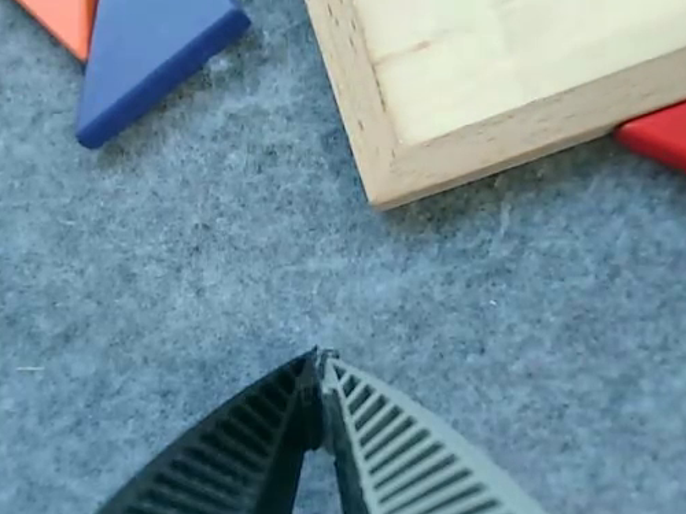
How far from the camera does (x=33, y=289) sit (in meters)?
0.146

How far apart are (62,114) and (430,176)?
0.292 feet

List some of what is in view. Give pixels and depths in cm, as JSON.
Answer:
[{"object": "dark blue triangle", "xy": [159, 33], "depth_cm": 13.6}]

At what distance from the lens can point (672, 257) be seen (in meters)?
0.122

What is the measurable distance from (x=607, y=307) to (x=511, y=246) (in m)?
0.022

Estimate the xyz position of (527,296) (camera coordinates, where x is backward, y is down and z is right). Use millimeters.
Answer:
(-127, 8, 38)

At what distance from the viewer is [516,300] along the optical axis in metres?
0.127

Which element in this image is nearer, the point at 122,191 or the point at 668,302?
the point at 668,302

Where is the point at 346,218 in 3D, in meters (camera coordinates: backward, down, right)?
(-0.135, -0.008, 0.001)

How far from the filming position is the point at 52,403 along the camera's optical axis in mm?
143

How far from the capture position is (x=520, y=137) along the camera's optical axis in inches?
4.78

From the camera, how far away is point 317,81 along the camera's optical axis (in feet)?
0.453

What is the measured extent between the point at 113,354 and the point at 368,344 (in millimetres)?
59

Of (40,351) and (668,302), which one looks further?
(40,351)

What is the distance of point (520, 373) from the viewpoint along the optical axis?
12.5 centimetres

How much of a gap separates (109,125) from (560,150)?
9.8cm

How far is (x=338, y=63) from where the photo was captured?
13.1 cm
